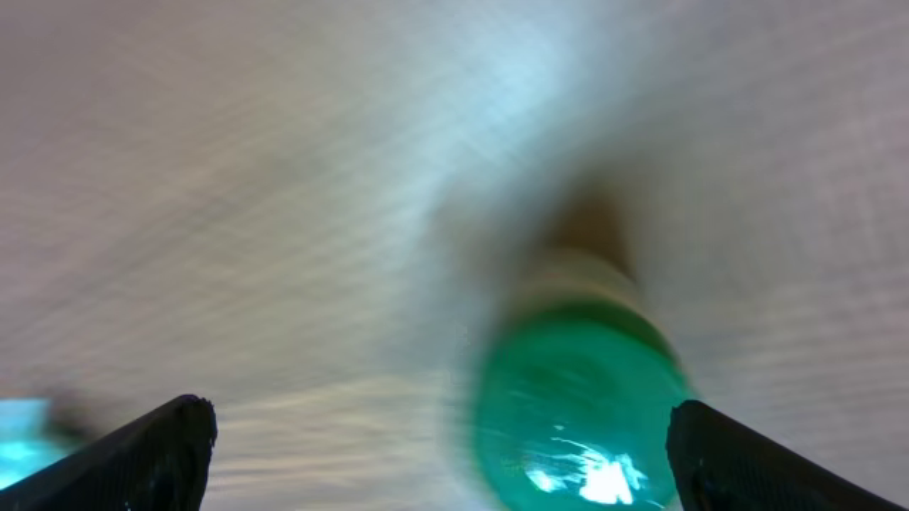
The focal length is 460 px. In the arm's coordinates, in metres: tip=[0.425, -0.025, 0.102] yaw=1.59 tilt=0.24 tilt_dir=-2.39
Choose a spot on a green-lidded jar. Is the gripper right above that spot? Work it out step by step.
Green-lidded jar: pixel (583, 385)
Spot straight below the gripper: (492, 275)
Offset right in the picture ≈ 0.029 m
Offset up in the picture ≈ -0.002 m
Picture right, in the arm's axes = (cos(yaw), sin(yaw)) = (cos(1.59), sin(1.59)) = (-0.019, 1.000)
Picture up, in the arm's axes = (-sin(yaw), cos(yaw)) = (-1.000, -0.019)
Move = offset right * picture right + offset up * picture up = 0.029 * (-0.019, 1.000) + (-0.002) * (-1.000, -0.019) = (0.001, 0.029) m
Goal = tip + move = (0.425, -0.025) + (0.001, 0.029) = (0.426, 0.004) m
Length of the move = sqrt(0.001^2 + 0.029^2) = 0.029 m
Lined up (within 0.02 m)? 0.029 >= 0.02, so no
